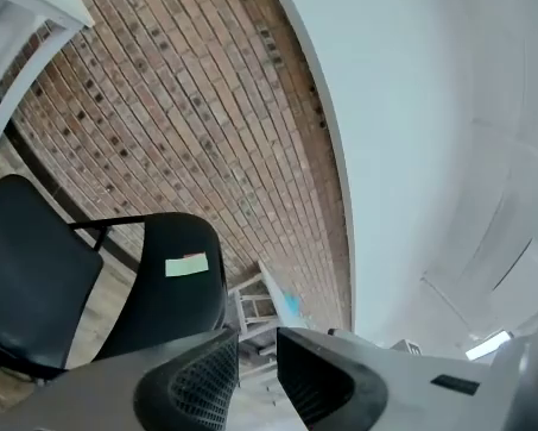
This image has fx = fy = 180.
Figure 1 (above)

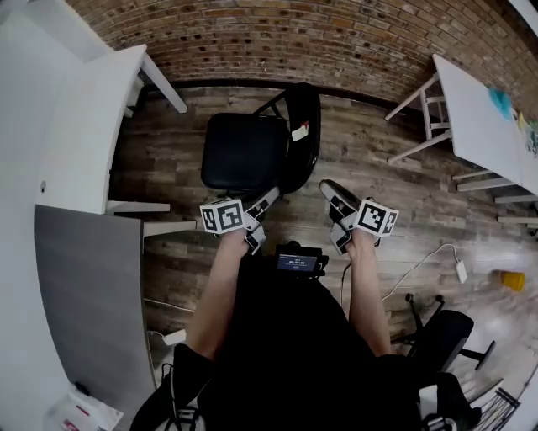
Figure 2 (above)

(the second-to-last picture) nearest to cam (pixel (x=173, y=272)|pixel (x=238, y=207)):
pixel (x=173, y=272)
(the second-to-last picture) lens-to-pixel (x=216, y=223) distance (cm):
98.5
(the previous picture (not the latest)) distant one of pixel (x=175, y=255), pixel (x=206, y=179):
pixel (x=206, y=179)
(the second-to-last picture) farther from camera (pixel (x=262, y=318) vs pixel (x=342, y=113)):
pixel (x=262, y=318)
